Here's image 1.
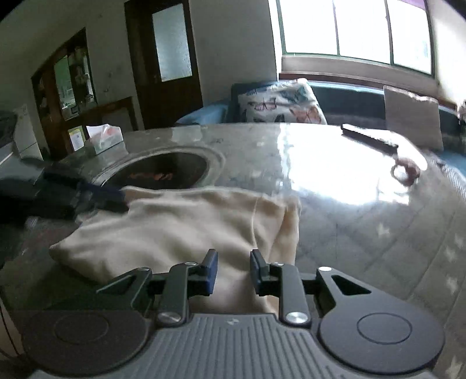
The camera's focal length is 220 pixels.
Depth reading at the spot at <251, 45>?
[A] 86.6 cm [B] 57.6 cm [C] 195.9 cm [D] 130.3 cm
D
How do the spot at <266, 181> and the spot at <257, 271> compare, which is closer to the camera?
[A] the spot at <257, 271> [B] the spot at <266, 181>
A
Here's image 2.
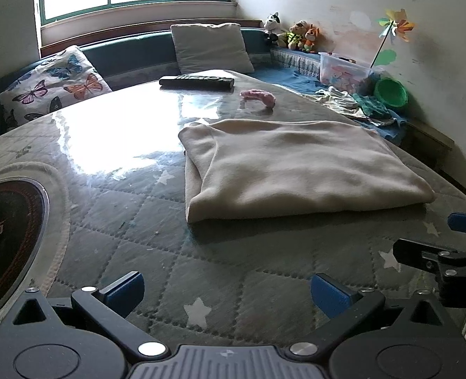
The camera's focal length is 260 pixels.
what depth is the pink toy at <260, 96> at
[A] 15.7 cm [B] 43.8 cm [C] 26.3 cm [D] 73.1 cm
B
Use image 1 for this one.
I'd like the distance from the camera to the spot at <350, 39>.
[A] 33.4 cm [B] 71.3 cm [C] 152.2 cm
C
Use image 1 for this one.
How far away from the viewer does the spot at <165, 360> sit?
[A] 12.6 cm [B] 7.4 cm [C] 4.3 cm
C
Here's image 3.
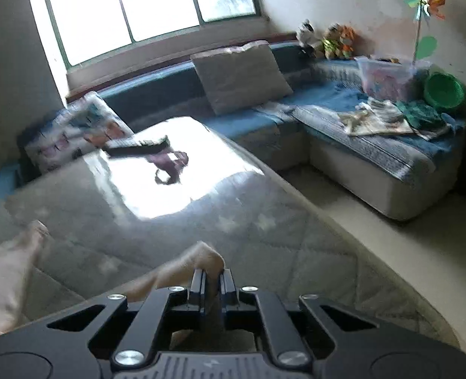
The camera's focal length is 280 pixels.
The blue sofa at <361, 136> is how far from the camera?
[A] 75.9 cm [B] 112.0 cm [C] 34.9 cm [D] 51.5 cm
B
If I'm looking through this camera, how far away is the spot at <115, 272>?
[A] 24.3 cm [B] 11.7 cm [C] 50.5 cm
A
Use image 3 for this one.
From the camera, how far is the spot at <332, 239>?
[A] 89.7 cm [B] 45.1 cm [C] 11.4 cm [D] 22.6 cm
D
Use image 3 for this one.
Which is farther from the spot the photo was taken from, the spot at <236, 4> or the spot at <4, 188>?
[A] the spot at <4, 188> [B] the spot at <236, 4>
B
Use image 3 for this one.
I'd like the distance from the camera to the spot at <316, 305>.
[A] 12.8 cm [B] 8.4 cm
B
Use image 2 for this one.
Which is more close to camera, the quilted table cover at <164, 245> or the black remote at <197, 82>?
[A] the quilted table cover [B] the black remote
A
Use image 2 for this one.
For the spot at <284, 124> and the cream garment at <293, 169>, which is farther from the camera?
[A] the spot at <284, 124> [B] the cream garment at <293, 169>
A
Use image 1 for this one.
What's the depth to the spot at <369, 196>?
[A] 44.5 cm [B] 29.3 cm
B
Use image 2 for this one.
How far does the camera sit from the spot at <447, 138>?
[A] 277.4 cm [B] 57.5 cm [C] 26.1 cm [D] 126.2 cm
D
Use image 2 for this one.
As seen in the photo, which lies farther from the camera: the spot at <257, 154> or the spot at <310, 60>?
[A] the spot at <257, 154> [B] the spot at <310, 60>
B
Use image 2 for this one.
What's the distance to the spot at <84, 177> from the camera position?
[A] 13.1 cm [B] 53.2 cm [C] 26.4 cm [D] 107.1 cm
C
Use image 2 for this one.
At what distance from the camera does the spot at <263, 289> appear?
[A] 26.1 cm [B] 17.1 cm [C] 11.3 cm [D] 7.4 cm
B
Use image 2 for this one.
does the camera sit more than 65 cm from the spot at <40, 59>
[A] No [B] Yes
B
